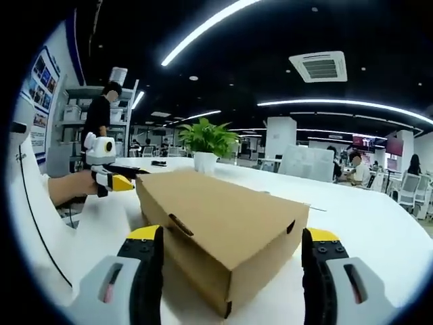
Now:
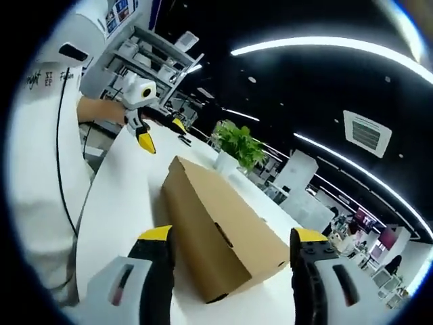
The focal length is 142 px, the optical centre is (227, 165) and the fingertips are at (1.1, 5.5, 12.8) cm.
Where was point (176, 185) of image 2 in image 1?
[148, 207]
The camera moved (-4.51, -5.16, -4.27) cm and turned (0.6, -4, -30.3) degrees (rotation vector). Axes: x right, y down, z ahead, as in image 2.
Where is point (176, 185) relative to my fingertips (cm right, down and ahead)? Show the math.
Match in image 1: (148, 207)
Lens distortion: too large to triangulate
Estimated depth ≈ 27.5 cm
Right of the camera ≈ -10.4 cm
Down from the camera ≈ 4.0 cm
From the fingertips = (right, down, depth) − fingertips = (-10.4, 4.0, 27.5) − (1.1, 5.5, 12.8) = (-11.5, -1.5, 14.7) cm
Is that point where the fingertips would close? no
